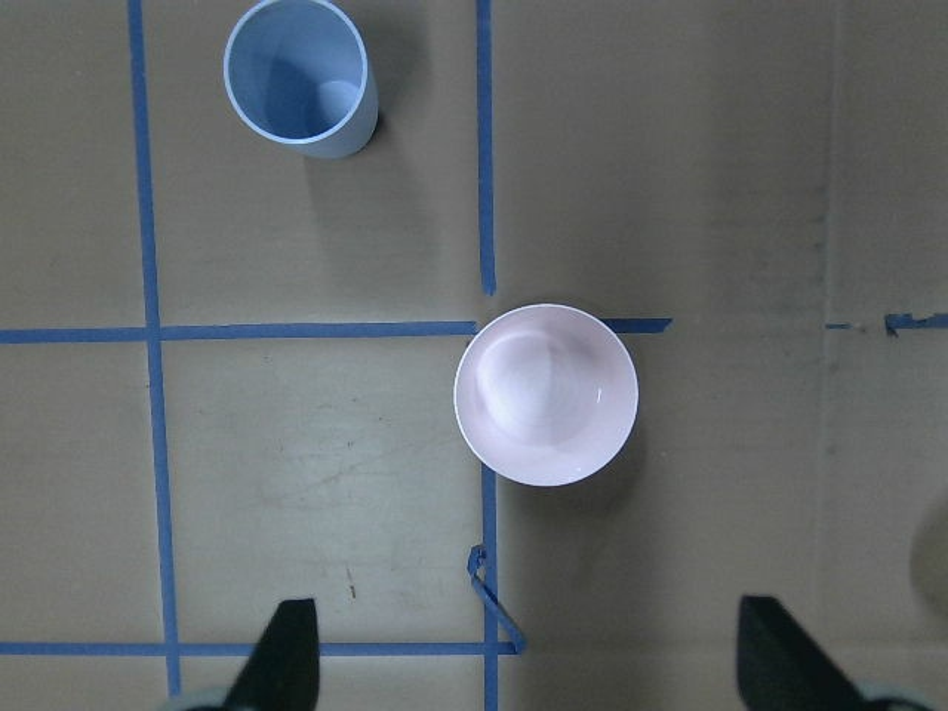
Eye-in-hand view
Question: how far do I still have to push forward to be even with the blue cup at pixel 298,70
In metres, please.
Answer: Something like 0.305 metres.

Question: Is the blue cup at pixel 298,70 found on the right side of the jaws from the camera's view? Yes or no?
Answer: No.

